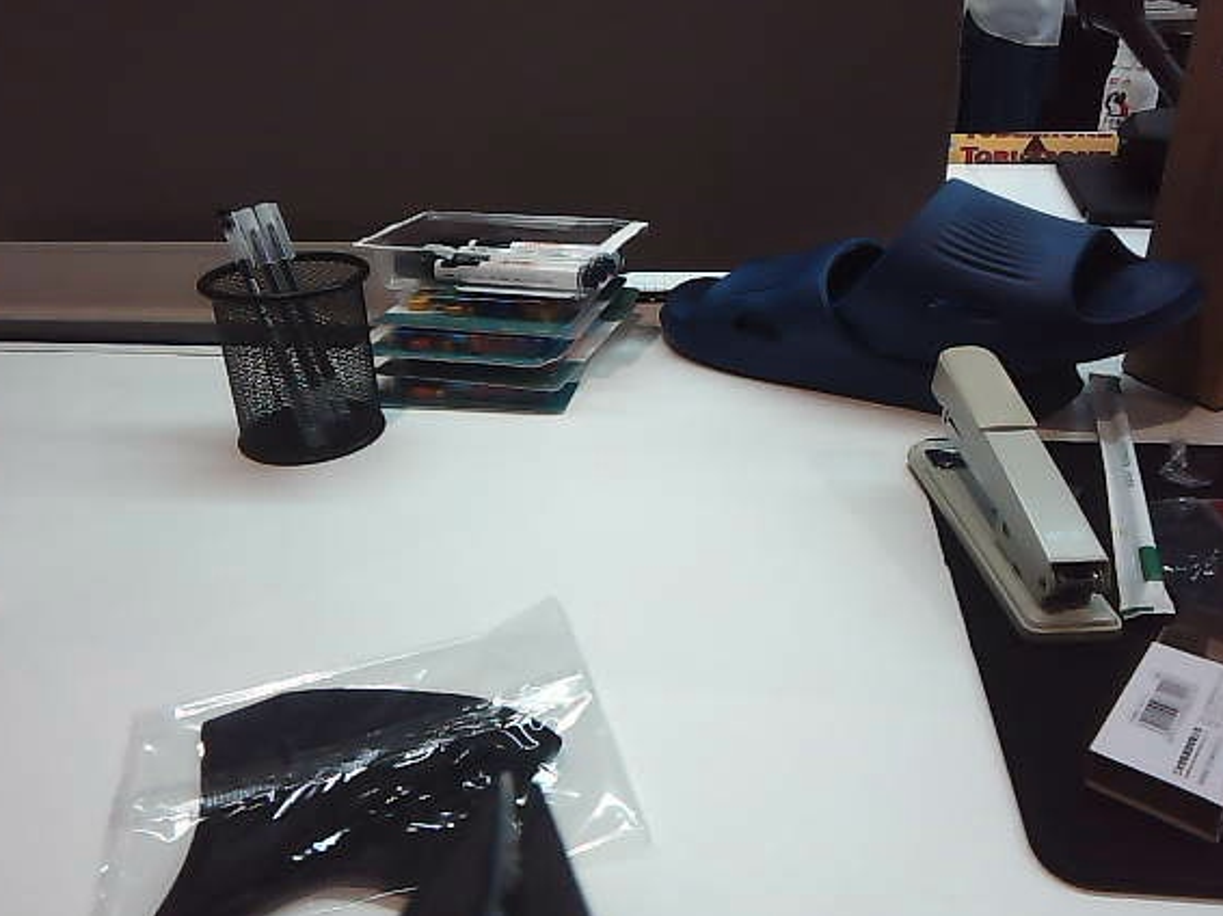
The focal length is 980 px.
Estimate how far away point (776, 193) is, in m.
0.74
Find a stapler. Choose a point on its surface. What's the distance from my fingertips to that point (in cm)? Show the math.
Where the fingertips would meet: at (512, 807), depth ≈ 9.6 cm
Stapler: at (988, 476), depth ≈ 42.4 cm
Forward = object depth - fingertip depth = 42.4 - 9.6 = 32.8 cm
Right of the fingertips ≈ 17.4 cm
Down from the fingertips ≈ -1.5 cm
Total distance = √(forward² + right² + down²) = √(32.8² + 17.4² + (-1.5)²) = 37.2 cm
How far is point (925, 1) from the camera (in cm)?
66.6
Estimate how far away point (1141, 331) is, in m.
0.51
